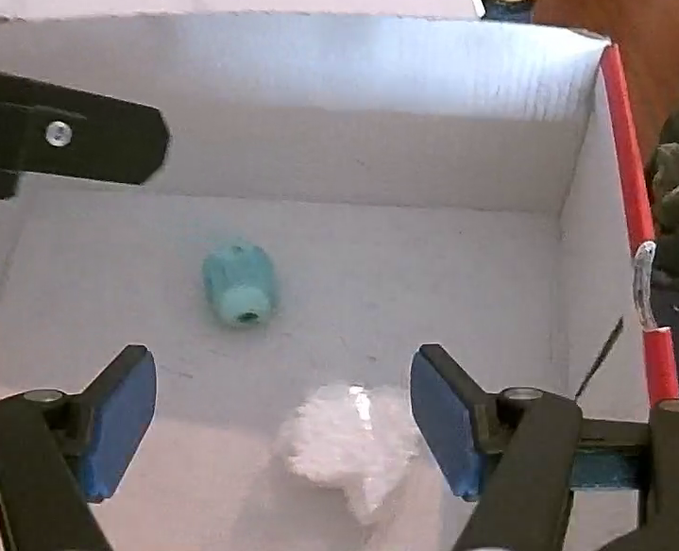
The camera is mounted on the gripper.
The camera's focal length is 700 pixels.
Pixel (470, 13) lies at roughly 42 cm from the camera.
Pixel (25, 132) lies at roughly 11 cm from the camera.
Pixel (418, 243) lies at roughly 32 cm from the camera.
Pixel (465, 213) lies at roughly 33 cm from the camera.
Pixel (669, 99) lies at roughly 142 cm from the camera.
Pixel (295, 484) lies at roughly 27 cm from the camera.
